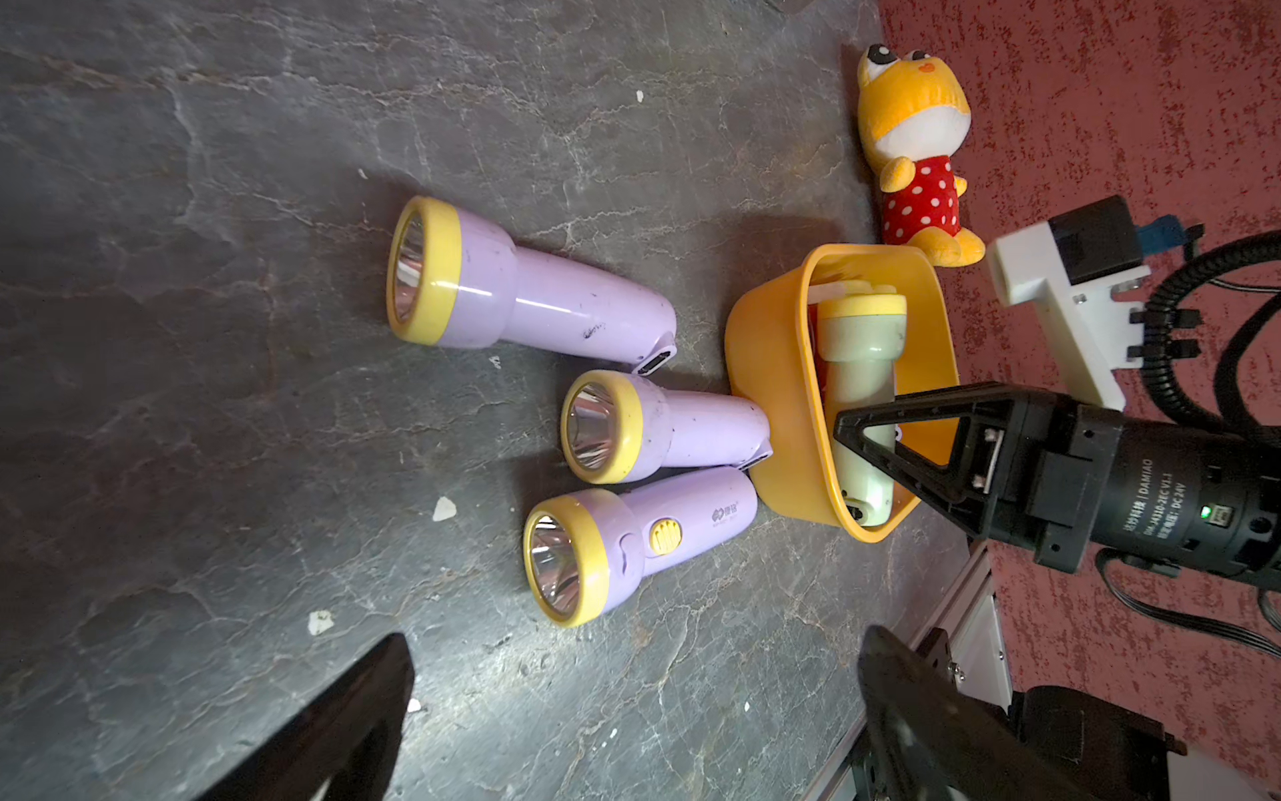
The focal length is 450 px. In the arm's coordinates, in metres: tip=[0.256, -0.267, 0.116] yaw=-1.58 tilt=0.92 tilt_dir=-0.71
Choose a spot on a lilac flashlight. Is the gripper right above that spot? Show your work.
Lilac flashlight: at (602, 538)
Spot straight below the gripper: (461, 578)
Error right in the picture ≈ 0.034 m
Error up in the picture ≈ 0.014 m
Picture right, in the arm's axes = (cos(yaw), sin(yaw)) = (cos(-1.58), sin(-1.58)) = (-0.009, -1.000)
Picture up, in the arm's axes = (-sin(yaw), cos(yaw)) = (1.000, -0.009)
Move = error right × picture right + error up × picture up = 0.034 × (-0.009, -1.000) + 0.014 × (1.000, -0.009) = (0.014, -0.034) m
Goal = tip + move = (0.256, -0.267) + (0.014, -0.034) = (0.270, -0.301) m
Length of the move = √(0.014² + (-0.034)²) = 0.037 m
Lined up (within 0.02 m)? 0.037 ≥ 0.02, so no
